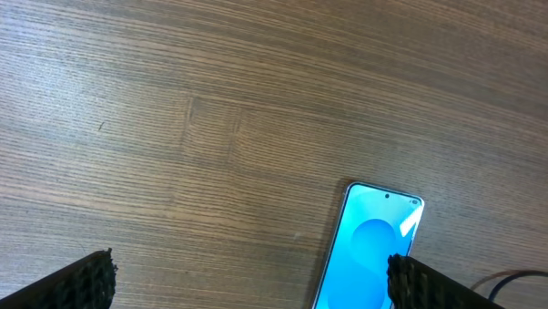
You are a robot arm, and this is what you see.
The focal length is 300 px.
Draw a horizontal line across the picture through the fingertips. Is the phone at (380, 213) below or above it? above
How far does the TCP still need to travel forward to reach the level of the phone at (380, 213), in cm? approximately 13.2cm
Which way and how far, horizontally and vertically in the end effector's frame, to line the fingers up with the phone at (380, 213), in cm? 10.4cm right and 7.2cm down
